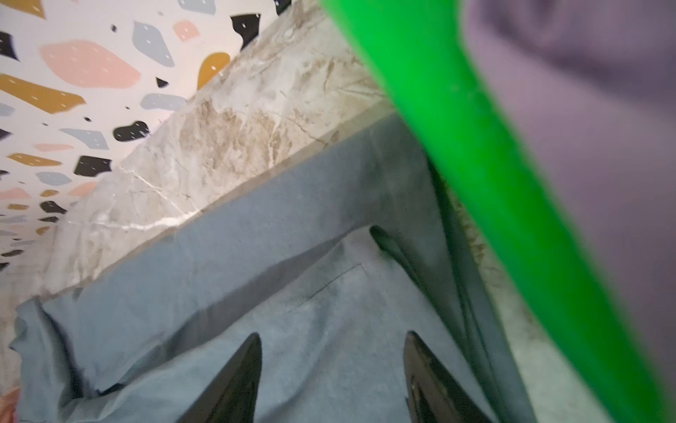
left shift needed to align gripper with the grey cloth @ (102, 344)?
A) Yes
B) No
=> A)
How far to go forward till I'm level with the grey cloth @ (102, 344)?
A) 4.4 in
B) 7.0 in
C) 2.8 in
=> A)
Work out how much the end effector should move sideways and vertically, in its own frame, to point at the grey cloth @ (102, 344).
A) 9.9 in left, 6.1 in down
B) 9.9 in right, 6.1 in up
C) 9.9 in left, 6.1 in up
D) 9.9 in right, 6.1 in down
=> A)
